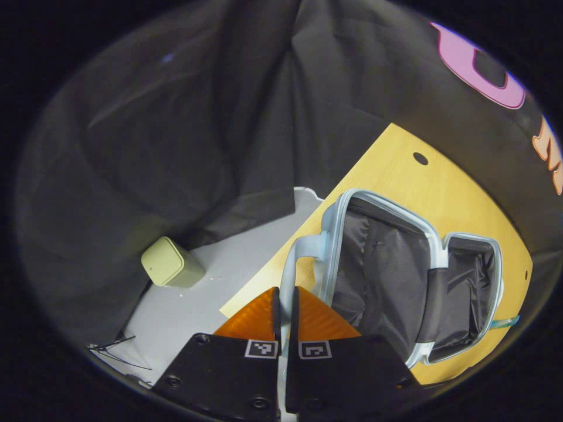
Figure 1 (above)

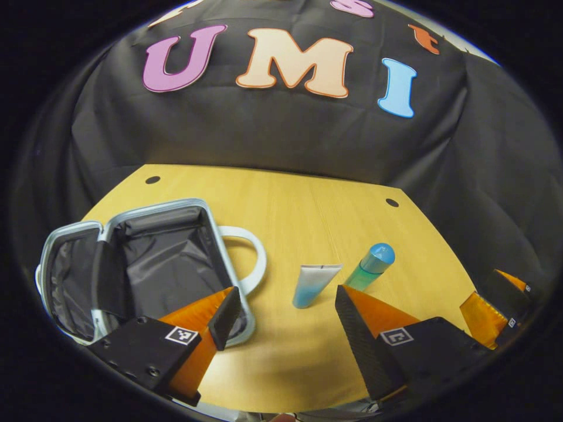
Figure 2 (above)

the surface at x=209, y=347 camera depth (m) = 0.066
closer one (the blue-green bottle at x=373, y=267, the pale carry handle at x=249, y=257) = blue-green bottle
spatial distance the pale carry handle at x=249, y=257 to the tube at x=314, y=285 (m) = 0.166
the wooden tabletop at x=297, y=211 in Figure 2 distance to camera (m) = 0.494
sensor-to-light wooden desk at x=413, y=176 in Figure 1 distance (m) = 0.385
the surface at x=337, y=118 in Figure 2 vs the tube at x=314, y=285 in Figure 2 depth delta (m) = 0.302
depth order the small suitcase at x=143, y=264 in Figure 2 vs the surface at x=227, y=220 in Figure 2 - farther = surface at x=227, y=220 in Figure 2
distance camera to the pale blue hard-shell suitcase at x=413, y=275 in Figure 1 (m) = 0.223
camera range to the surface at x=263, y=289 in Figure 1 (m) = 0.264
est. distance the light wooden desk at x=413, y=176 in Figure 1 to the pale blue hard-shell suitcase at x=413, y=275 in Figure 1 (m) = 0.302
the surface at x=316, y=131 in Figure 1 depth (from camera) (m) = 0.738
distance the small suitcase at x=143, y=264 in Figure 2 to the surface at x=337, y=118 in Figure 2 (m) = 0.677
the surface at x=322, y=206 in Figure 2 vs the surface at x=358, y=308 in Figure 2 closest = surface at x=358, y=308 in Figure 2
